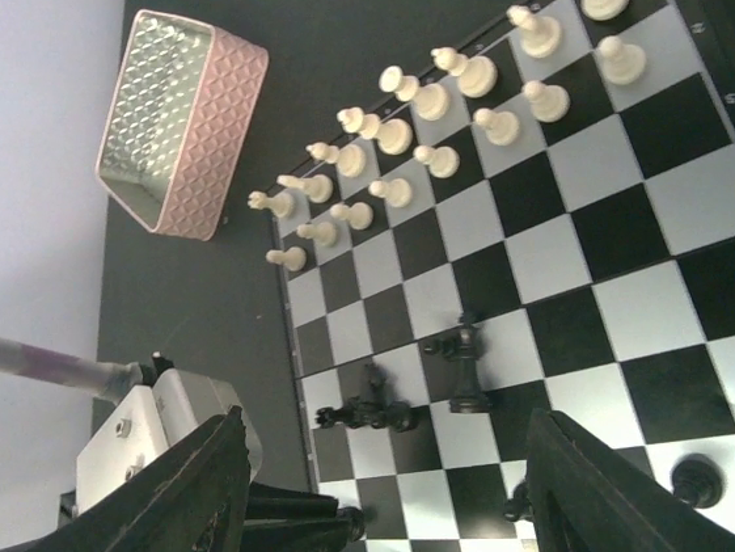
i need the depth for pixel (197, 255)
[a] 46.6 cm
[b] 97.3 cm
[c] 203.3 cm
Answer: [a] 46.6 cm
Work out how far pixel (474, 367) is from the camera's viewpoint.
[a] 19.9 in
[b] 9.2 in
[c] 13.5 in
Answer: [b] 9.2 in
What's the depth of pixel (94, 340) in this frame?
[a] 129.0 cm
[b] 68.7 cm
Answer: [b] 68.7 cm
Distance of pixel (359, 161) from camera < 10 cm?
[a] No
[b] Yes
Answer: [a] No
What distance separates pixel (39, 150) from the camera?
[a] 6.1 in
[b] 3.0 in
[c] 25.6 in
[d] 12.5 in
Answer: [c] 25.6 in
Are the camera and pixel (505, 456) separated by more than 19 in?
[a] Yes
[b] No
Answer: [b] No
